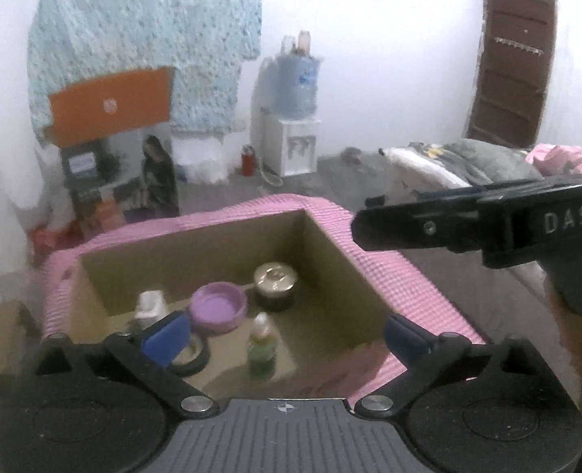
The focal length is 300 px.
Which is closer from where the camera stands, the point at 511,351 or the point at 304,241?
the point at 511,351

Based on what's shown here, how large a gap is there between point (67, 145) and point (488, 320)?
1324 millimetres

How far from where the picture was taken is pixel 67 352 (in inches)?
2.75

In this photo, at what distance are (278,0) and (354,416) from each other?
193.6 centimetres

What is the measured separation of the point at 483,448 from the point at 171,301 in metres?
0.41

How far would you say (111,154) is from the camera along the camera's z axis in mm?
916

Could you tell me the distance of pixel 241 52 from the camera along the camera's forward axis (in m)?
1.50

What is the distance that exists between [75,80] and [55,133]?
708mm

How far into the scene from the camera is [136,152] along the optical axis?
3.181 feet

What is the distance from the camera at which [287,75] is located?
1.53 m

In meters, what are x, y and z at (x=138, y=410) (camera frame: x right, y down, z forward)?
(-0.033, 0.038, 0.053)

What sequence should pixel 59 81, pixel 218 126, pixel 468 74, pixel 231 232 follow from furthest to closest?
pixel 468 74 > pixel 218 126 > pixel 59 81 > pixel 231 232

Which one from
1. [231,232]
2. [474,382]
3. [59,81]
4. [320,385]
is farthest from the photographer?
[59,81]

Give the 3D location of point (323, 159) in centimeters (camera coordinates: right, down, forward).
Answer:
(22.7, -53.6, 208.2)

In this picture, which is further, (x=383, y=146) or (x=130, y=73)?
(x=383, y=146)

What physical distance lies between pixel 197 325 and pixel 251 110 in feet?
5.34

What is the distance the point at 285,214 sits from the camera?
39.5 centimetres

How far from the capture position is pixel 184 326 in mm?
124

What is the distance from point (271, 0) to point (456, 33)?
174.2 cm

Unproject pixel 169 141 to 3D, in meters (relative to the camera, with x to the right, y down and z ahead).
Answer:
(-0.445, -0.350, 1.022)

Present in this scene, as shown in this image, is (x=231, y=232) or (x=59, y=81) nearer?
(x=231, y=232)

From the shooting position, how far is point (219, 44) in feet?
4.63

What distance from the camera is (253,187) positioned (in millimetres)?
1675
